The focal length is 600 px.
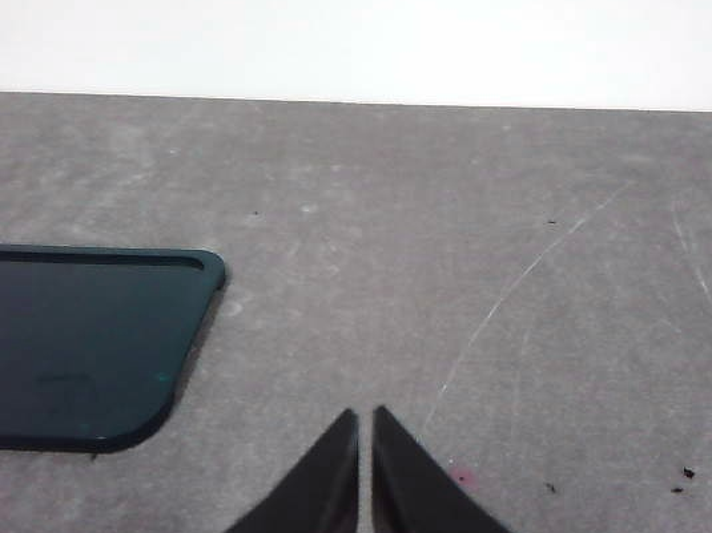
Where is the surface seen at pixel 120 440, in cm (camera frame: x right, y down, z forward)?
(-10.2, 7.6, 26.1)

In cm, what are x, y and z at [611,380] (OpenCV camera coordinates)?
(12.9, 5.8, 30.2)

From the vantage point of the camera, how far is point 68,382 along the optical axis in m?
0.29

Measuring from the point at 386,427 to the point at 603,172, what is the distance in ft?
1.60

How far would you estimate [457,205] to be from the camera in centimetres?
47.1

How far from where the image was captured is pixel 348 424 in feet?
0.37

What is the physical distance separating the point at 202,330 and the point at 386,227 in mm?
163

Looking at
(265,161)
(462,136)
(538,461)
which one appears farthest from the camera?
(462,136)

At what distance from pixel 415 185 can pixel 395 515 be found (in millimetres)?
430

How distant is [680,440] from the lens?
269 mm

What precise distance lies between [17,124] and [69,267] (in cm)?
30.9

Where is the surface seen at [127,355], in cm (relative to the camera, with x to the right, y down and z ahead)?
(-11.7, 4.6, 30.8)

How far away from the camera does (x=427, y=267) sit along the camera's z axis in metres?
0.39

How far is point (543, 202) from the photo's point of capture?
478 mm

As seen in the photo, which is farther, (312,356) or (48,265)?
(48,265)

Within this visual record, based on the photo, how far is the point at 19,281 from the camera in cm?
36.7

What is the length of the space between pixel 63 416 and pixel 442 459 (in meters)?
0.17

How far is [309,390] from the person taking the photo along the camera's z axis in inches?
11.55

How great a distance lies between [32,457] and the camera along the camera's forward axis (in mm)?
256

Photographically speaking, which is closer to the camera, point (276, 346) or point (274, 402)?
point (274, 402)

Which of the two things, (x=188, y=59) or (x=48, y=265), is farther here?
(x=188, y=59)

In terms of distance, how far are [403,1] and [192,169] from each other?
0.948 feet

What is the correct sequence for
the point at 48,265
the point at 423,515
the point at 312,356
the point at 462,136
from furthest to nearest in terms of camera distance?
the point at 462,136, the point at 48,265, the point at 312,356, the point at 423,515
